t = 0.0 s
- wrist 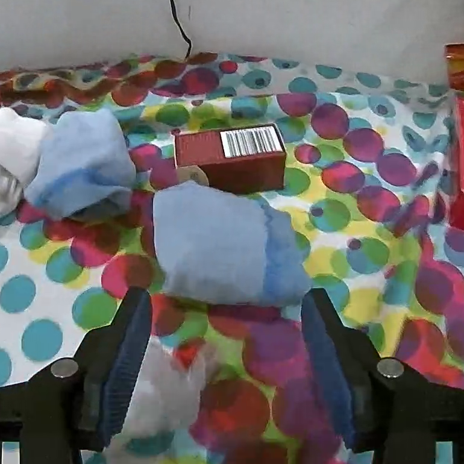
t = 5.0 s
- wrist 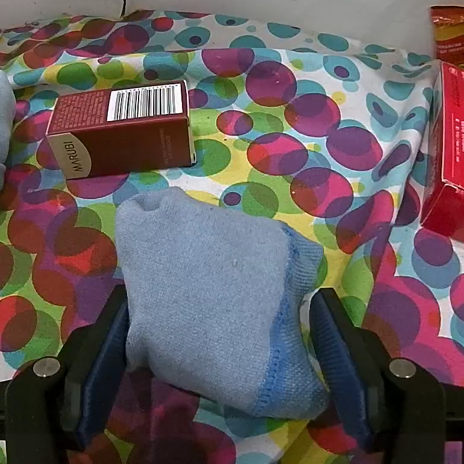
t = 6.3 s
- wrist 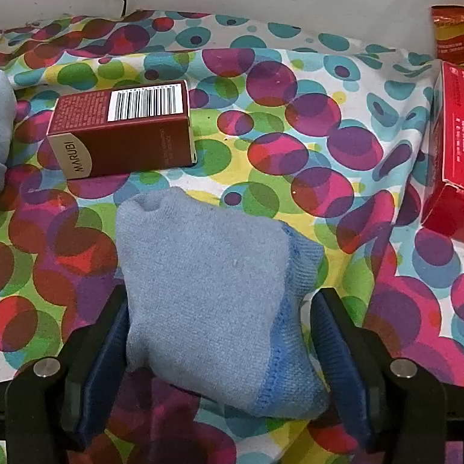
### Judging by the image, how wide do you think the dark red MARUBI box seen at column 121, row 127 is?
The dark red MARUBI box seen at column 121, row 127: about 3.8 centimetres.

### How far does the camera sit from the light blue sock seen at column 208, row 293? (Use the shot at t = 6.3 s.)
It's about 9.2 centimetres away.

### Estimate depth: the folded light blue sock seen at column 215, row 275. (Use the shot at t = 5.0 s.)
About 9.6 centimetres from the camera.

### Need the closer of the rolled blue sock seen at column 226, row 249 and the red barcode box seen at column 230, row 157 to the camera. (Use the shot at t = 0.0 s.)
The rolled blue sock, it seems.

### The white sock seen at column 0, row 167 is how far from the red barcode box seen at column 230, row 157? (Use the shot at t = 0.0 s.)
Approximately 14.4 centimetres.

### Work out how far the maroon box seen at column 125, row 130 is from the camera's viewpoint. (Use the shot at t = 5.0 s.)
I'd say 14.6 centimetres.

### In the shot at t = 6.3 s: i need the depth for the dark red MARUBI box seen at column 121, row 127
14.4 centimetres from the camera.

